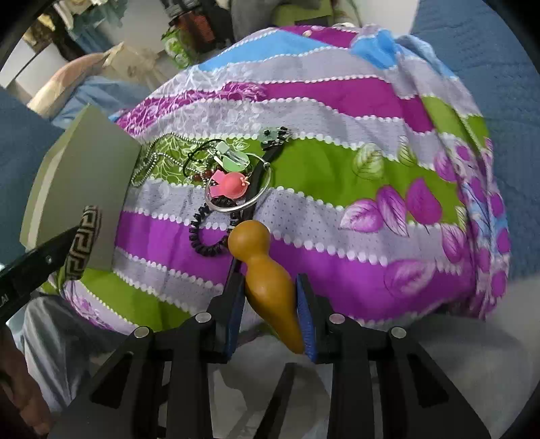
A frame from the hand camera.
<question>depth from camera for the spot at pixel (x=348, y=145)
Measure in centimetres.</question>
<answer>17.8</answer>
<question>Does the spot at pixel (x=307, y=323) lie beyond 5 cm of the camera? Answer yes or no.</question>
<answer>yes</answer>
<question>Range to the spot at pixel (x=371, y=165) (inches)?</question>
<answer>6.5</answer>
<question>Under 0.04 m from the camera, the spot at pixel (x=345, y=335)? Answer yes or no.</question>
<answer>no</answer>
